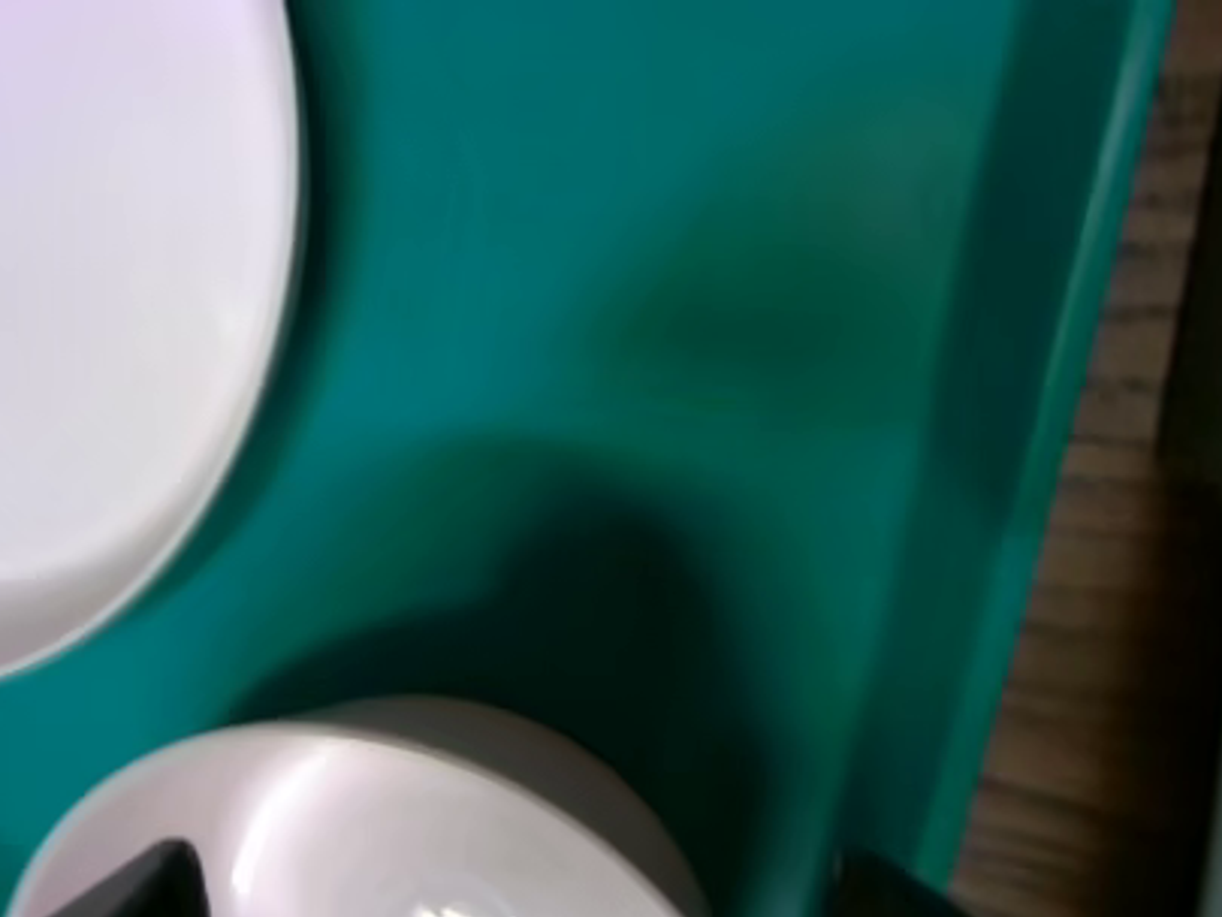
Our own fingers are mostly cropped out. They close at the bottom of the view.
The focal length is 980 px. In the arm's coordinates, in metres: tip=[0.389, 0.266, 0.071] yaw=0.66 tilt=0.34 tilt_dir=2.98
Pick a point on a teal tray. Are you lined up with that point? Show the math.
Teal tray: pixel (635, 502)
Where the gripper would land: (616, 667)
Error right in the picture ≈ 0.002 m
Error up in the picture ≈ 0.029 m
Picture right, in the arm's axes = (cos(yaw), sin(yaw)) = (cos(0.66), sin(0.66)) = (0.790, 0.613)
Picture up, in the arm's axes = (-sin(yaw), cos(yaw)) = (-0.613, 0.790)
Move = error right · picture right + error up · picture up = 0.002 · (0.790, 0.613) + 0.029 · (-0.613, 0.790) = (-0.016, 0.024) m
Goal = tip + move = (0.389, 0.266) + (-0.016, 0.024) = (0.373, 0.290) m
Length of the move = √((-0.016)² + 0.024²) = 0.029 m
Lined up (within 0.02 m)? 0.029 ≥ 0.02, so no
